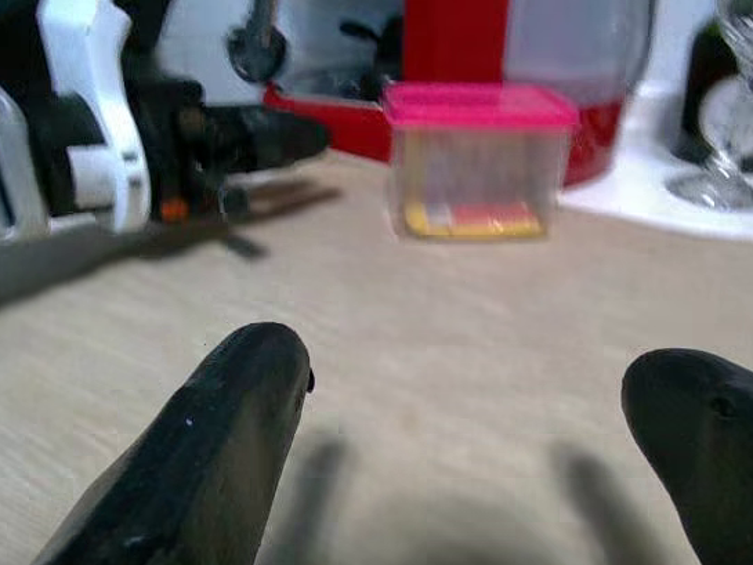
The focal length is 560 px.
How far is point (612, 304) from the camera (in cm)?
24.4
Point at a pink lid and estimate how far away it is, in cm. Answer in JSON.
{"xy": [413, 105], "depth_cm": 27.2}
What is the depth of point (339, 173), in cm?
37.0
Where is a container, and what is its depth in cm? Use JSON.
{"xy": [480, 149], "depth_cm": 27.6}
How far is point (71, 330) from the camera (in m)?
0.21
